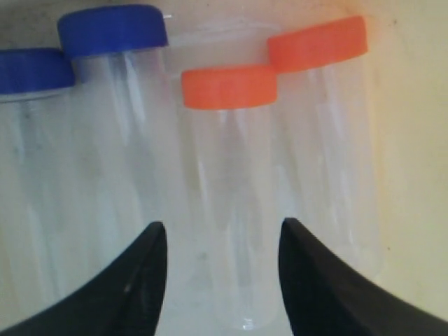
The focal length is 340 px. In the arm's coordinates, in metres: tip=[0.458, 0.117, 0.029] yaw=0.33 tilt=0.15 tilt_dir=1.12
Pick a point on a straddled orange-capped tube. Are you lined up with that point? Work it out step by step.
Straddled orange-capped tube: pixel (229, 87)
Going straight down, the gripper lands at: (213, 207)
Gap right in the image ≈ 0.004 m
Gap up in the image ≈ 0.052 m
Image right, in the arm's axes = (cos(yaw), sin(yaw)) = (cos(0.33), sin(0.33)) = (0.946, 0.324)
Image up, in the arm's axes = (-sin(yaw), cos(yaw)) = (-0.324, 0.946)
Move = gap right · image right + gap up · image up = 0.004 · (0.946, 0.324) + 0.052 · (-0.324, 0.946) = (-0.013, 0.050) m
New position = tip + move = (0.458, 0.117) + (-0.013, 0.050) = (0.445, 0.167) m
Length of the move = √((-0.013)² + 0.050²) = 0.052 m
Lined up (within 0.02 m)? 0.052 ≥ 0.02, so no
